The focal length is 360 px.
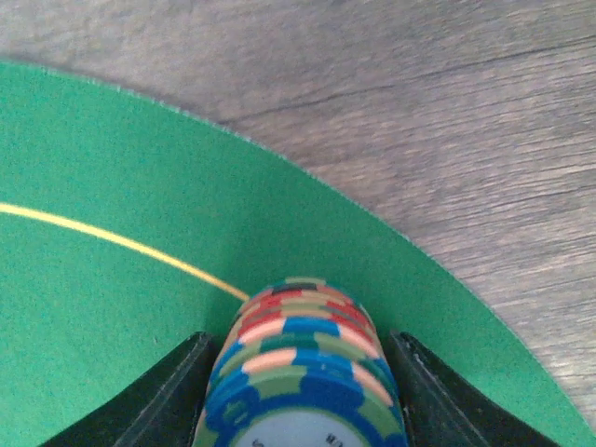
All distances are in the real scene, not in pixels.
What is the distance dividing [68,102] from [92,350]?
0.066 m

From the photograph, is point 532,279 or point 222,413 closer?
point 222,413

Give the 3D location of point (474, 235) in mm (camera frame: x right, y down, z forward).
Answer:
(46, 3, 94)

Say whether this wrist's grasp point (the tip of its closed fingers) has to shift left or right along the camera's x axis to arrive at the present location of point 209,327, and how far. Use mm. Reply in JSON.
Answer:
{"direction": "left", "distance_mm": 25}

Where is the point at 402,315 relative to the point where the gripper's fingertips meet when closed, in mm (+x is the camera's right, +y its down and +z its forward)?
(27, -10, 0)

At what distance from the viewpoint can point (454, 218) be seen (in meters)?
0.094

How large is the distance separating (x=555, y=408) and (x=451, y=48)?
0.099 m

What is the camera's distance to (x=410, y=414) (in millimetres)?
82

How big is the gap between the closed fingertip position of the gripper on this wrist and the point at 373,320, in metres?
0.021

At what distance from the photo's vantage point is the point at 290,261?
0.095 meters

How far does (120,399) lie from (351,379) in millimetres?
40

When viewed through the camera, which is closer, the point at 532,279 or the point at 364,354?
the point at 364,354

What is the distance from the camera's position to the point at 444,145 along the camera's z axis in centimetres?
9.2

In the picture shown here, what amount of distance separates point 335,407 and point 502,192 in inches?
2.69

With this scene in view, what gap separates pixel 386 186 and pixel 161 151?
58mm

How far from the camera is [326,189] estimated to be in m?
0.092

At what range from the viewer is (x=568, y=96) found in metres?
0.090

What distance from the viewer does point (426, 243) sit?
95mm

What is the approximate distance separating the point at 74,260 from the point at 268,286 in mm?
52

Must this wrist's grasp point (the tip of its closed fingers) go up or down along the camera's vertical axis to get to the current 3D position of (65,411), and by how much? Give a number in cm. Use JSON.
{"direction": "down", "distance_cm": 1.8}

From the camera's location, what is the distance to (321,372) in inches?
2.49

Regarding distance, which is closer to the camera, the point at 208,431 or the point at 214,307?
the point at 208,431

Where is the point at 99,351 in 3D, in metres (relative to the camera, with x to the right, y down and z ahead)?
(-0.053, 0.035, 0.098)

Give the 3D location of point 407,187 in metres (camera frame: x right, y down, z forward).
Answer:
(0.029, -0.009, 0.093)

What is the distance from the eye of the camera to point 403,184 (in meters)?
0.093
